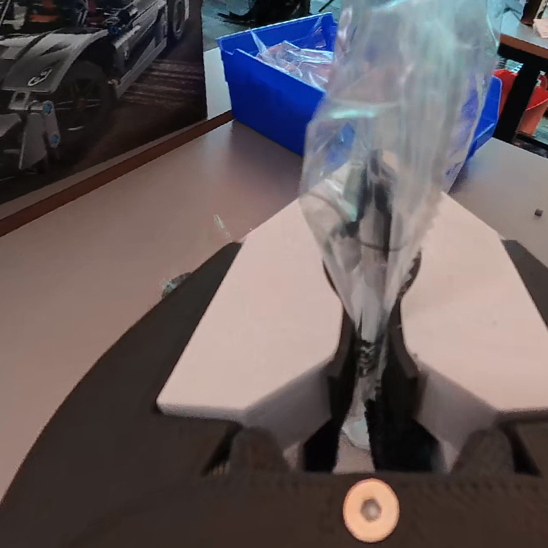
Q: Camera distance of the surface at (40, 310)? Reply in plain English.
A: 384 millimeters from the camera.
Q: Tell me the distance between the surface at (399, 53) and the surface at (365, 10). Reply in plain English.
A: About 13 millimeters apart.
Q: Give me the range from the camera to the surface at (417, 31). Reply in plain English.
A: That's 64 millimeters.
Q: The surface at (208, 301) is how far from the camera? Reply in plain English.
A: Roughly 87 millimeters.
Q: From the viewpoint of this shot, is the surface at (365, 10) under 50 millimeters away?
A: no
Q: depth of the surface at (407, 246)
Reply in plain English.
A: The camera is 72 millimeters from the surface at (407, 246).
